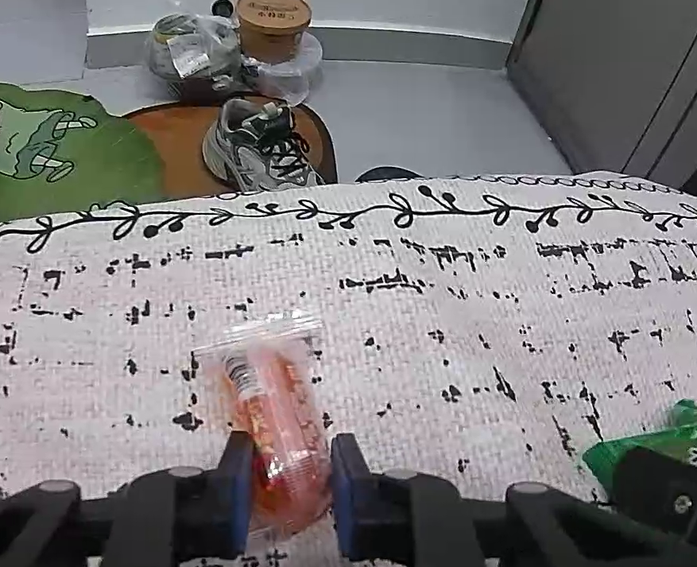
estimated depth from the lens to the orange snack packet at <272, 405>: 6.0 in.
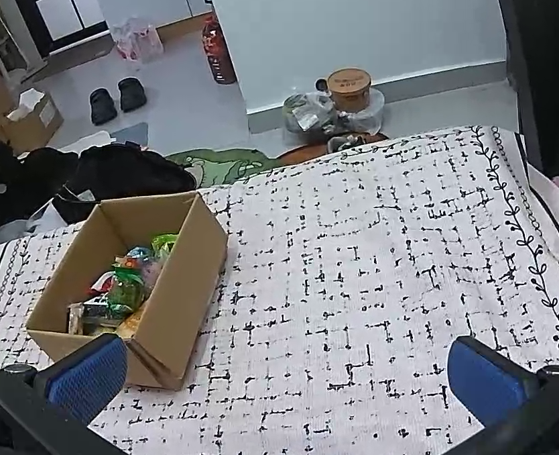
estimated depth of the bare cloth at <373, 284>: 20.3 in.
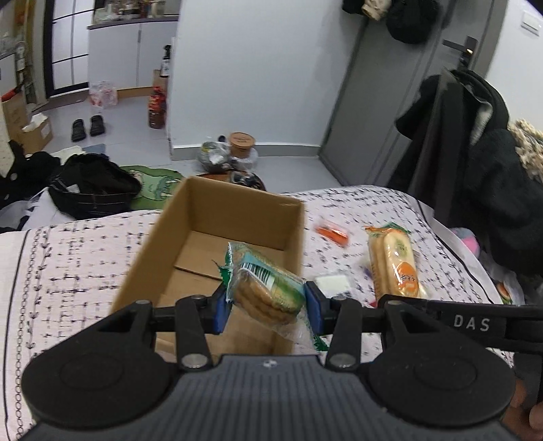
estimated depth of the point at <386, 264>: 7.3 in.
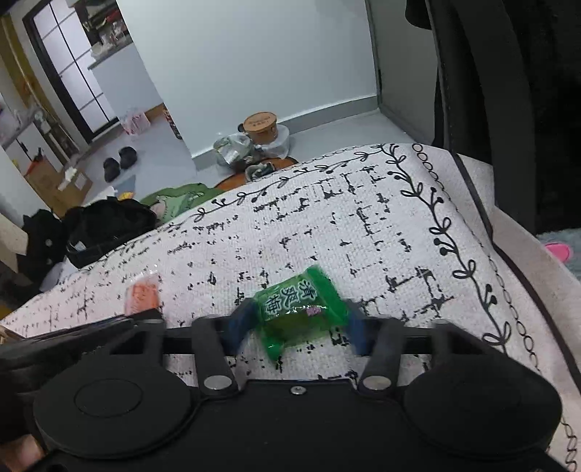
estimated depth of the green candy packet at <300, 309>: 5.0 in.
